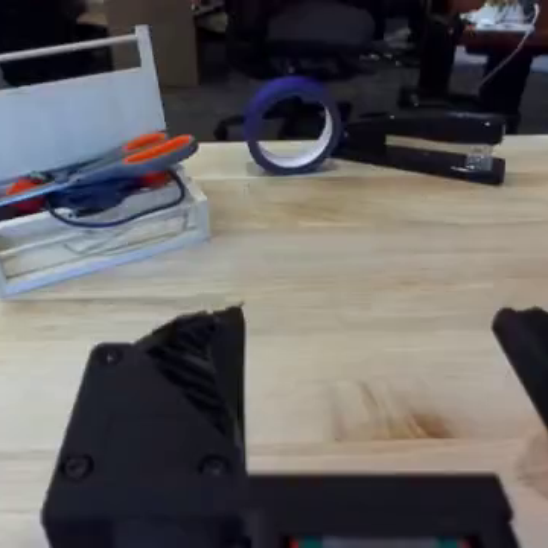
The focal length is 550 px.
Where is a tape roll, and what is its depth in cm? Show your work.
Pixel: (285, 89)
Edge pixels: (280, 78), (304, 172)
Span in the image = √((304 − 280)² + (172 − 78)²) = 97 px
True span ≈ 9.8 cm
Distance = focal length × true span ÷ span in the image = 550 × 9.8 ÷ 97 = 55.6 cm
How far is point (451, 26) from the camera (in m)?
1.355
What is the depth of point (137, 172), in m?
0.468
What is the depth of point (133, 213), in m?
0.467
